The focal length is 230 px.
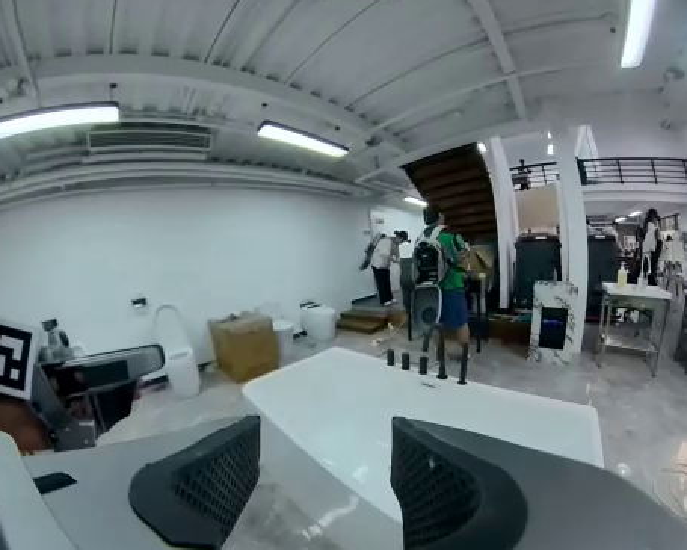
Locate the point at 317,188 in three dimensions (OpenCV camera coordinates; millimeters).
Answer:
(-430, -1539, 3966)

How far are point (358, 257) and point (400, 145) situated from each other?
242.4cm

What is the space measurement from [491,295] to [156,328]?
4.354 metres

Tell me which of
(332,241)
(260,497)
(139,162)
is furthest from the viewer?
(332,241)

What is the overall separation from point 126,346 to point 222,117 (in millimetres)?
2846

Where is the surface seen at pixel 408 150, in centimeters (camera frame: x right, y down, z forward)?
(98.6, -187.3, 327.5)

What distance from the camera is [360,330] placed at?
3.738 metres

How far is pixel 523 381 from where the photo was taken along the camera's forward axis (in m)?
1.705

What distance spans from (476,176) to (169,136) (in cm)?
418.2

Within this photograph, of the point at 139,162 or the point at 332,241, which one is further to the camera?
the point at 332,241

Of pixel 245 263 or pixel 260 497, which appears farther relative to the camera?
pixel 245 263

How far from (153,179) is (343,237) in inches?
134.34

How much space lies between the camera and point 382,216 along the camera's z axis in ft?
18.312

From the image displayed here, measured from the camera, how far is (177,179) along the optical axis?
2.487 meters

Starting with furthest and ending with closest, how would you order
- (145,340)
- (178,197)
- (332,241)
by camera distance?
1. (332,241)
2. (178,197)
3. (145,340)

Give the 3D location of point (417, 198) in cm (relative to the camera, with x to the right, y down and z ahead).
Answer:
(176.0, -182.5, 536.5)

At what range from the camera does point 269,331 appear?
2442 mm

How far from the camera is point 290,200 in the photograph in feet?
12.522

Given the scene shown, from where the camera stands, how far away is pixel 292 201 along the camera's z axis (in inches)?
151.17

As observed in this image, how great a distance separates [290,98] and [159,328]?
274.1 cm

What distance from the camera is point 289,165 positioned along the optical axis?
3589 mm

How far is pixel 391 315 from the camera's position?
3.871 metres

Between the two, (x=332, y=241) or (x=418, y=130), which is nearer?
(x=418, y=130)
